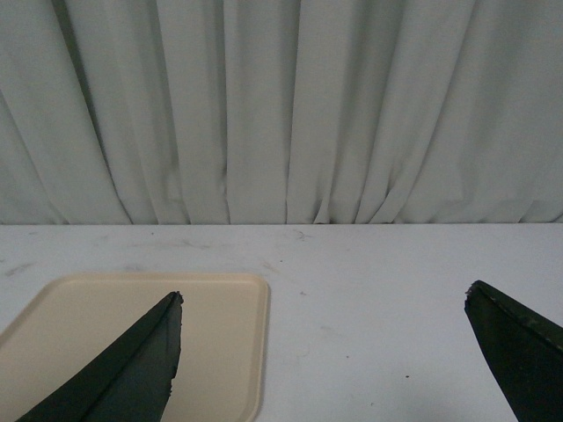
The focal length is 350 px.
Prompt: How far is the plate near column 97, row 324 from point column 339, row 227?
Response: 15.4 in.

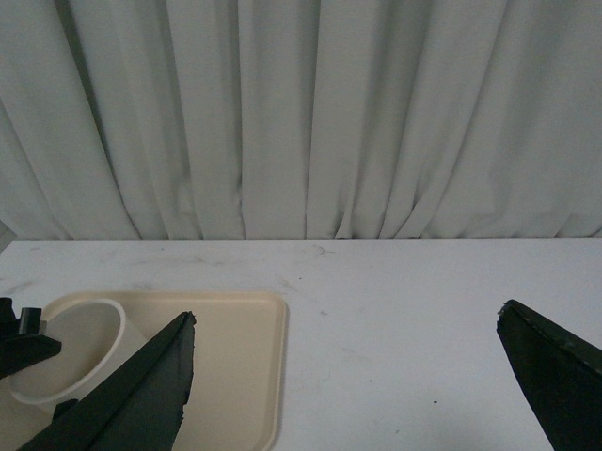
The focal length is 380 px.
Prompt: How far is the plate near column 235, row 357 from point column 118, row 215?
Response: 12.7 in.

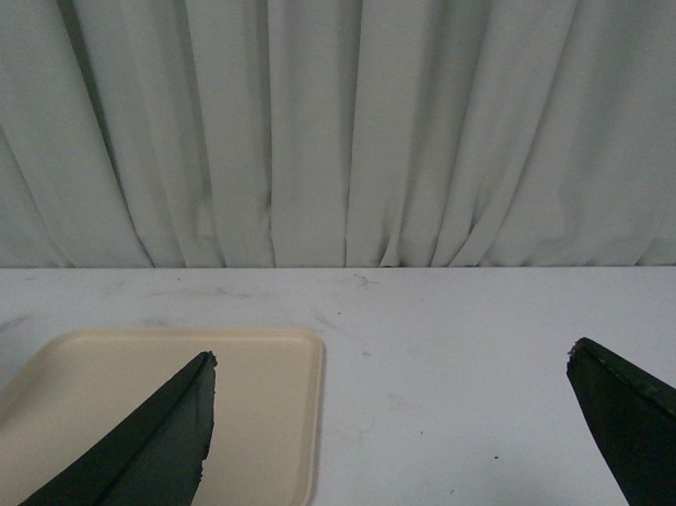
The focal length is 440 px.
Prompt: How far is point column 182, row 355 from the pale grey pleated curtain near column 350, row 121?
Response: 12.5 in.

